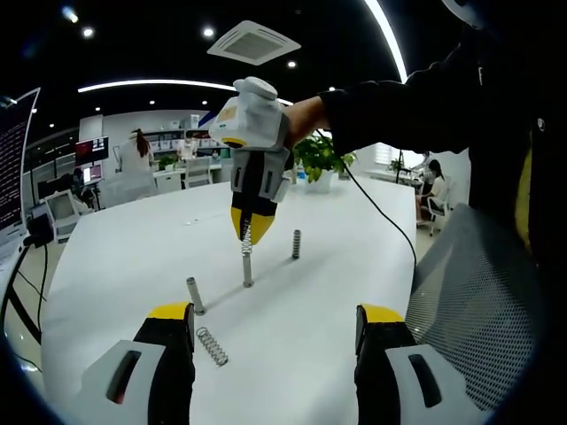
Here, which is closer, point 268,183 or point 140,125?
point 268,183

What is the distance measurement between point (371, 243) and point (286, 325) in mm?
317

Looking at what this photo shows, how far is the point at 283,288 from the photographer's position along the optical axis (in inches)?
11.12

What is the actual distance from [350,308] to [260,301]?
131 millimetres

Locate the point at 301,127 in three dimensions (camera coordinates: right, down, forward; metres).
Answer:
(0.029, -0.119, 0.221)

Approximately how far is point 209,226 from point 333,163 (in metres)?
0.690

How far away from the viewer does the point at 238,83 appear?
0.497 feet

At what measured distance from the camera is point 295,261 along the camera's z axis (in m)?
0.358

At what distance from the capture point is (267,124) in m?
0.174

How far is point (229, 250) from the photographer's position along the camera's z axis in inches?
15.53

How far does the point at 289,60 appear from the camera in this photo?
2.800 metres

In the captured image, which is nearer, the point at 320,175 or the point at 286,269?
the point at 286,269

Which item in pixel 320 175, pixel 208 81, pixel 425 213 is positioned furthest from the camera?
pixel 208 81

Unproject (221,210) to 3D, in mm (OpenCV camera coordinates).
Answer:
(-212, -36, 664)

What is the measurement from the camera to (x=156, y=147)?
421.9 cm

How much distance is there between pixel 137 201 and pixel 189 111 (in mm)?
5509

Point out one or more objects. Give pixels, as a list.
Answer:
- ceiling air vent (255, 42)

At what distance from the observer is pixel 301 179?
1.431 m
